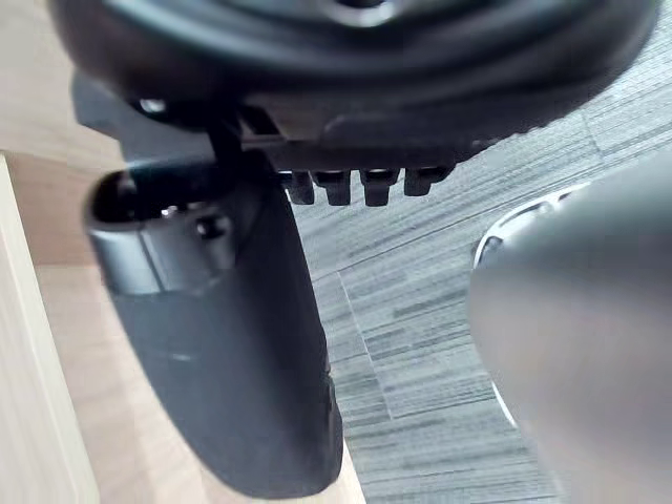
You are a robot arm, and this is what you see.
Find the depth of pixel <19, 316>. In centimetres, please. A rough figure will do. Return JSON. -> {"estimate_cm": 27}
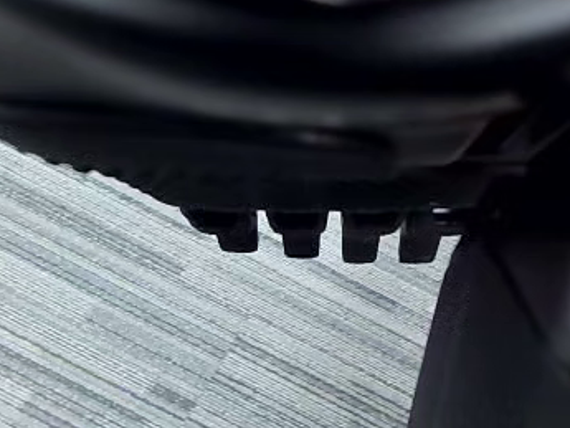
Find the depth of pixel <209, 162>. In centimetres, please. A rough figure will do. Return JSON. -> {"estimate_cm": 7}
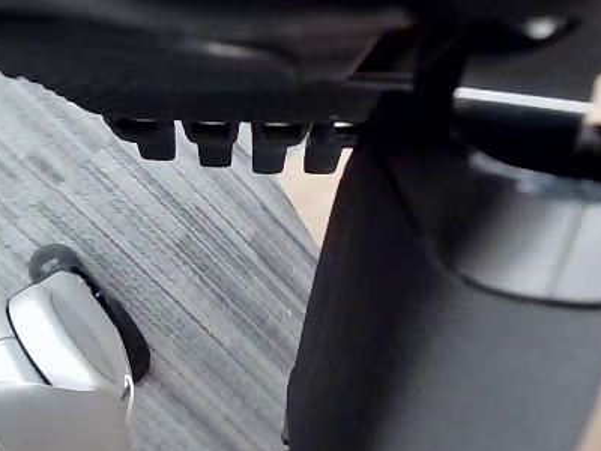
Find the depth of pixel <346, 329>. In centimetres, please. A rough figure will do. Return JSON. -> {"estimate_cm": 6}
